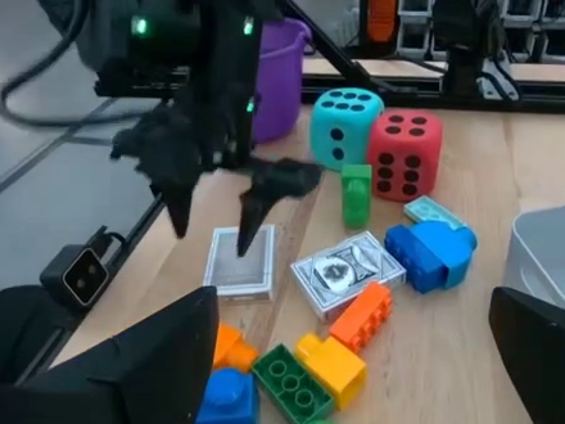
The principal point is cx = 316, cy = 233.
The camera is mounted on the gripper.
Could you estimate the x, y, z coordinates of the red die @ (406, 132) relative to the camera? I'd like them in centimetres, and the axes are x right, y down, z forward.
[9.4, -10.9, 44.8]
